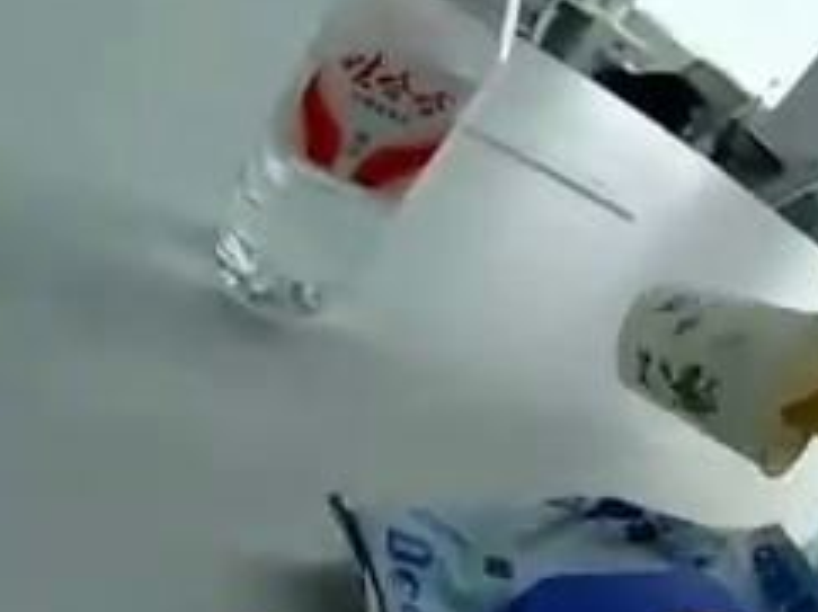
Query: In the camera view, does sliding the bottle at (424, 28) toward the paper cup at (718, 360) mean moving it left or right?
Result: Right.
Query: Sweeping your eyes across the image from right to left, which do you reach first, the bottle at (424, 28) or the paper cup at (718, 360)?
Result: The paper cup.
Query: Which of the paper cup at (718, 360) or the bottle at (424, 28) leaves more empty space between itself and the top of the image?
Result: The paper cup.
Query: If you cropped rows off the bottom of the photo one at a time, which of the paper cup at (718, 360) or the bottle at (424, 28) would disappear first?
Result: The paper cup.
